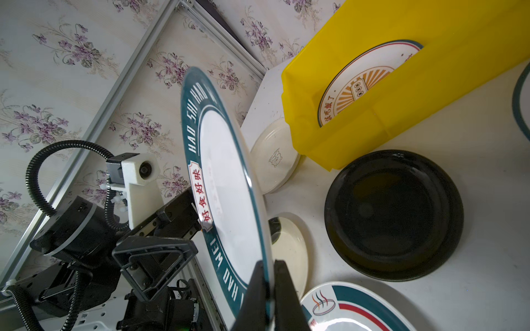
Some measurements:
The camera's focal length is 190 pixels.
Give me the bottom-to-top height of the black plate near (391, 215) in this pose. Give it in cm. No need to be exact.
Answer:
About 2 cm
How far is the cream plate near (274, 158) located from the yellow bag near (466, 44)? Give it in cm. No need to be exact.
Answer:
About 35 cm
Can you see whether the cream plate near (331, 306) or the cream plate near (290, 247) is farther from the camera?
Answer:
The cream plate near (290, 247)
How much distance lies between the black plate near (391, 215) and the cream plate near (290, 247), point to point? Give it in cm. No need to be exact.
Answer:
About 17 cm
